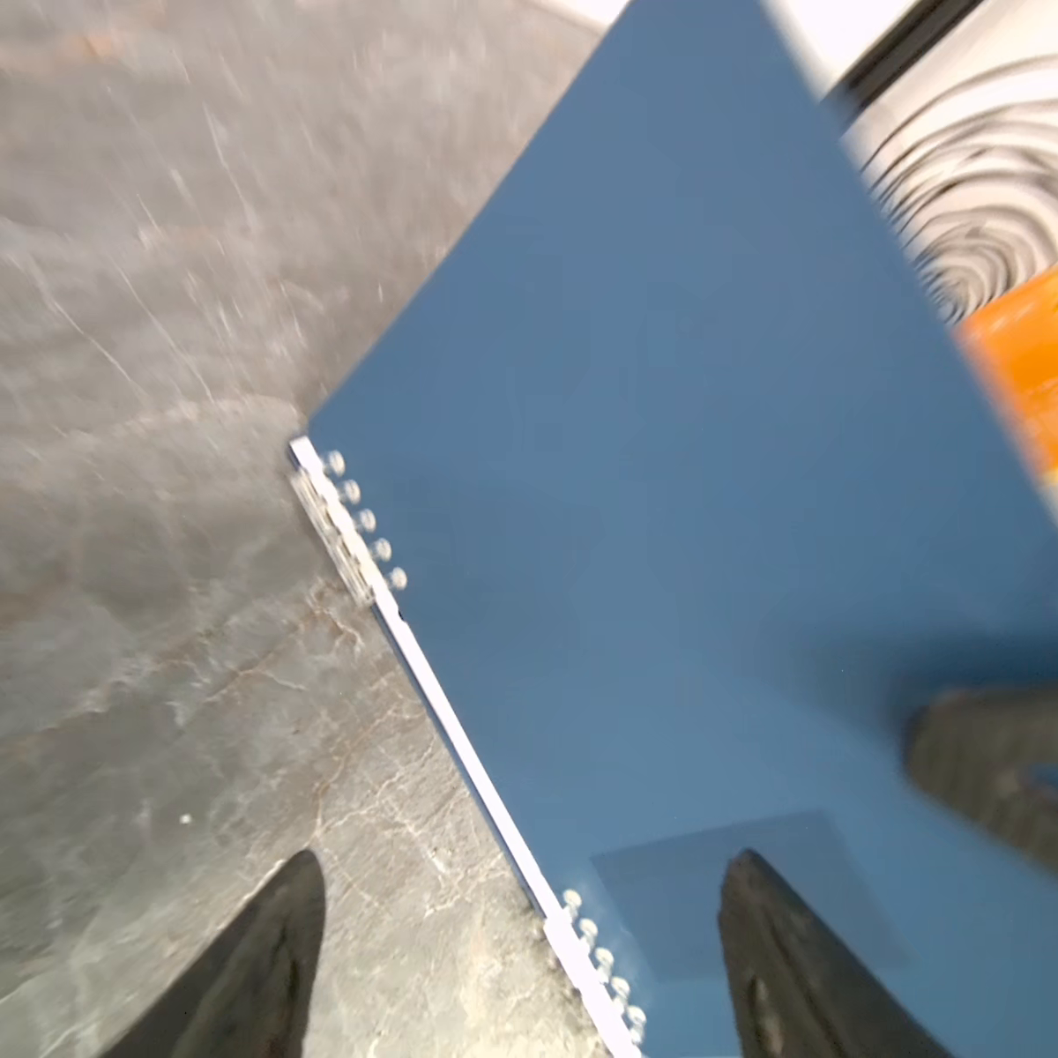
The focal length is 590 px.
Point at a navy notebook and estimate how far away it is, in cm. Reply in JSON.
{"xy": [678, 509], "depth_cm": 12.6}
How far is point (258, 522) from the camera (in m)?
0.17
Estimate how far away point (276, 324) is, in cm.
19.4
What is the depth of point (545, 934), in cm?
18.1
